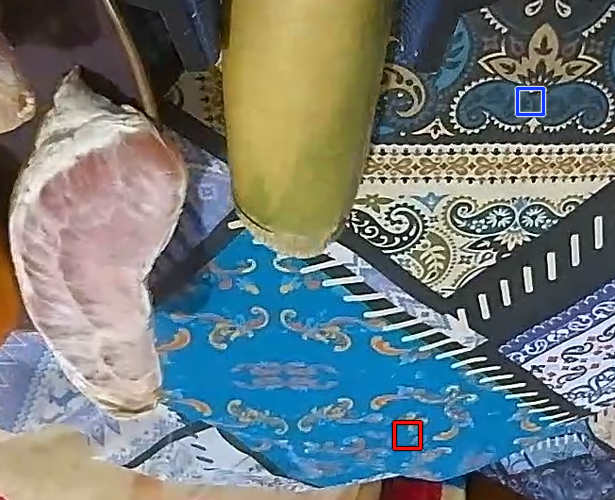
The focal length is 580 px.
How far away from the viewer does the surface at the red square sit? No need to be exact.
11 inches from the camera.
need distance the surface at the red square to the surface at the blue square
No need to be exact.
About 7 inches, straight-line.
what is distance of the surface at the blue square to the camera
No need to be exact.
Looks like 6 inches.
